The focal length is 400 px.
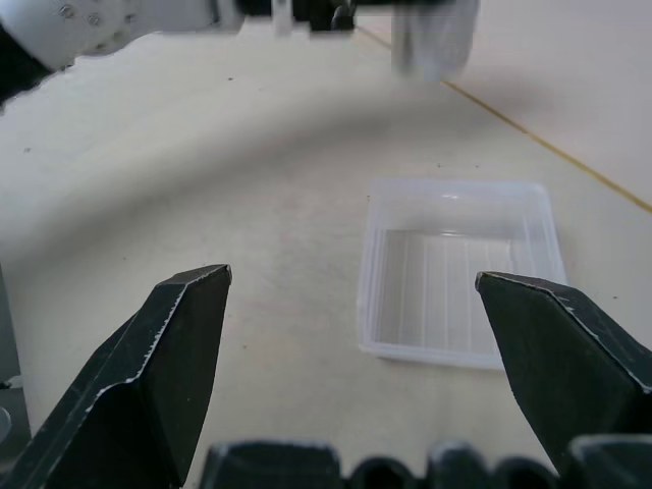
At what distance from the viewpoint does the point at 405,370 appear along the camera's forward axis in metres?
0.220

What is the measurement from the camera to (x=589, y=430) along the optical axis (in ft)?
0.213

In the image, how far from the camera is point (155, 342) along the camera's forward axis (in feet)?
0.206

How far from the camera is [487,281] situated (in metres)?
0.099

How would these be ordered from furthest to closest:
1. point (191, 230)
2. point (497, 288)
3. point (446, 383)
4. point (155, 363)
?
point (191, 230) → point (446, 383) → point (497, 288) → point (155, 363)

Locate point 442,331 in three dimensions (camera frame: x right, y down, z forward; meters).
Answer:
(0.070, 0.050, 0.230)

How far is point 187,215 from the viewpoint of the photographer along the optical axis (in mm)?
302

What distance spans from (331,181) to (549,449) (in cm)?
25.0

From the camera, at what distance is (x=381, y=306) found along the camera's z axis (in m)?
0.245

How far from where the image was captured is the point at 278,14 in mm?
235

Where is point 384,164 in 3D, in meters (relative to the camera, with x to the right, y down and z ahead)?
(0.050, -0.061, 0.312)

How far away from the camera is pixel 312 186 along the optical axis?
1.006 feet

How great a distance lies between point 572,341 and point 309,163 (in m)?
0.270

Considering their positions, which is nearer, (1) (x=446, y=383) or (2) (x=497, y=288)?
(2) (x=497, y=288)

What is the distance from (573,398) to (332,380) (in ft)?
0.539

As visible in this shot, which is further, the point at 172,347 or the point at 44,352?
the point at 44,352

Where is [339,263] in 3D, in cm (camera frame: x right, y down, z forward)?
(1.3, 1.3, 26.6)

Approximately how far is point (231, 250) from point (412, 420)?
0.158m

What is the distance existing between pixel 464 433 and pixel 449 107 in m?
0.260

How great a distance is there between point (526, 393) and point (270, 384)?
0.164 metres

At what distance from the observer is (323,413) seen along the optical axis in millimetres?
211

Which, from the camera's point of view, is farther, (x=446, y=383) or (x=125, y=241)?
(x=125, y=241)

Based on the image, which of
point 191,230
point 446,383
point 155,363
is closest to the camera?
point 155,363
